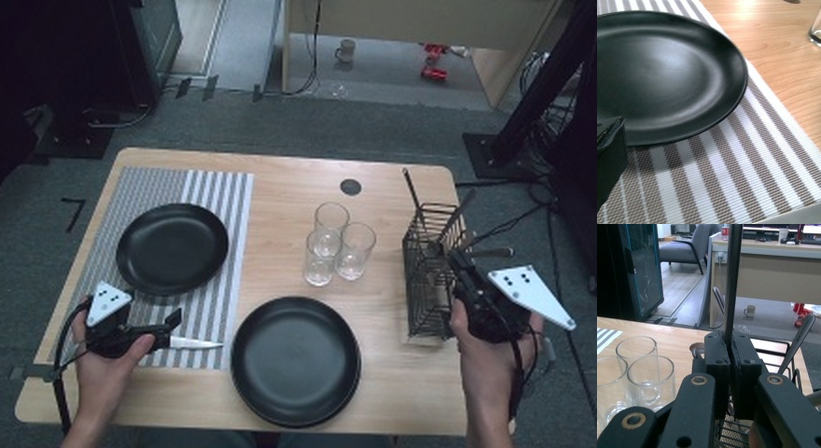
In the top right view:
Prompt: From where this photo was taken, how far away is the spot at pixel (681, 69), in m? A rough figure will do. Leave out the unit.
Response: 0.24

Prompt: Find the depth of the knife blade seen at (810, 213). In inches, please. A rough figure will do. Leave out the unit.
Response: 6

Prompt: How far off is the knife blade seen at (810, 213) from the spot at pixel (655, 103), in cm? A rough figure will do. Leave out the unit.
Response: 16

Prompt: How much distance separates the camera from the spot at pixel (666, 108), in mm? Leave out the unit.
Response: 197

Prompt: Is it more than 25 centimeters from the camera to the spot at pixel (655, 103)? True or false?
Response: False.

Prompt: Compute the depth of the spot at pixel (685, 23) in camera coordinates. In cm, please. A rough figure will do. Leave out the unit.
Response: 27

